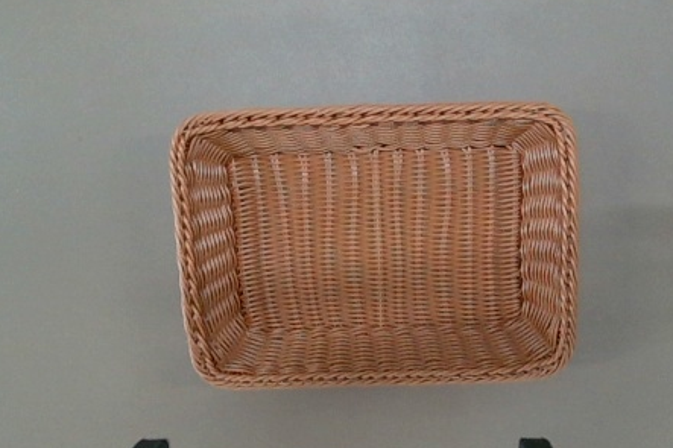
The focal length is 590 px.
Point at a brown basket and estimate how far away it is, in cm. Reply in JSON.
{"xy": [366, 245], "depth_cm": 56.4}
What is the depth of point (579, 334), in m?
0.585
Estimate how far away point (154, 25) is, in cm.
53.8
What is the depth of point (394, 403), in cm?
59.3
